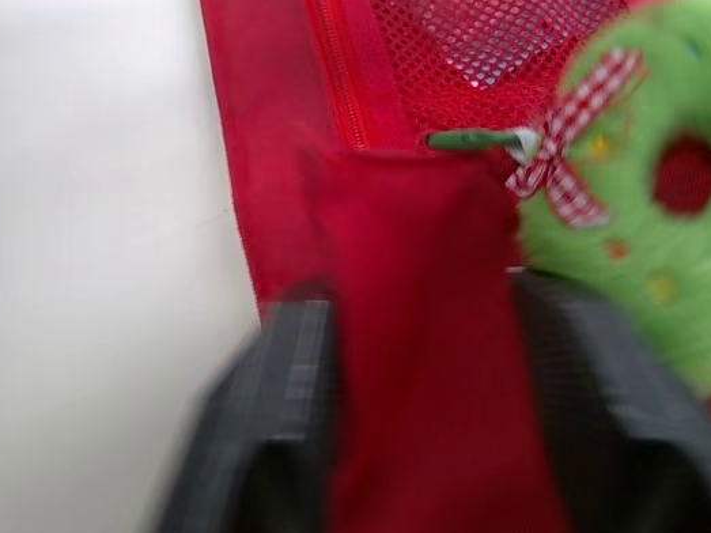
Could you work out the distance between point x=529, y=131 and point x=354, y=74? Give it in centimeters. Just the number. 7.7
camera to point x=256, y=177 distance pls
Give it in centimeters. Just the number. 14.6
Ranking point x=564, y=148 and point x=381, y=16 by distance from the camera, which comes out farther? point x=381, y=16
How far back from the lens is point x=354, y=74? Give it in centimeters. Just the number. 15.8
